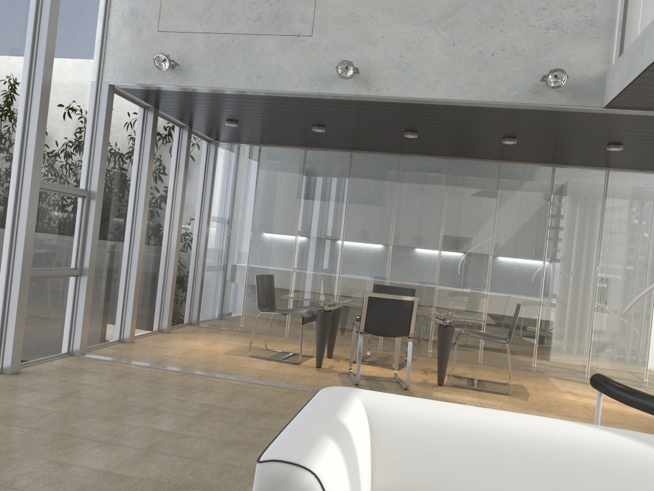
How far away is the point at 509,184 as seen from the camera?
7.48m

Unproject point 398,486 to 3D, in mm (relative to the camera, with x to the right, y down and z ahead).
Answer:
(272, 910, 2143)

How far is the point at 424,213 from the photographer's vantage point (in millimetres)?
7657

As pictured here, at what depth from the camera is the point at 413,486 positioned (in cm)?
213

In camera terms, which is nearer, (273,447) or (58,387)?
(273,447)

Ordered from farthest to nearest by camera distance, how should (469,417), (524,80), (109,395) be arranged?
1. (524,80)
2. (109,395)
3. (469,417)

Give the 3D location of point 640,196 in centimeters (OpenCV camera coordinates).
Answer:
(396, -62, 715)

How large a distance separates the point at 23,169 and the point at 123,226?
1.69 m

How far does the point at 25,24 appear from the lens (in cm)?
458

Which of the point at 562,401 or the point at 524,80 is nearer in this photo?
the point at 524,80

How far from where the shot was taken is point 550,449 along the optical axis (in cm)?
208

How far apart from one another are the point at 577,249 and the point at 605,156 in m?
1.32

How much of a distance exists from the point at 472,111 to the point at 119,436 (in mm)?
3962

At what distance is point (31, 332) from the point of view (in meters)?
5.01

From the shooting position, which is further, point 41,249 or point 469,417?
point 41,249

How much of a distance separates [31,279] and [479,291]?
208 inches

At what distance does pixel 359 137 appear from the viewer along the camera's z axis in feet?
22.6

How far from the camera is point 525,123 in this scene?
543 cm

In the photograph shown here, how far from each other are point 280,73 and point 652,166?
4.67m

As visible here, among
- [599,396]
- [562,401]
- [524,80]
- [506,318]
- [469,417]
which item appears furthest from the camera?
[506,318]

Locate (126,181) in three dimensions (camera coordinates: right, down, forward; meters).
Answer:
(-2.21, -0.71, 6.26)

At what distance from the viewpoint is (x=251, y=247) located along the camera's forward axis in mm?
8084

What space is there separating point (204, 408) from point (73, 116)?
299 cm
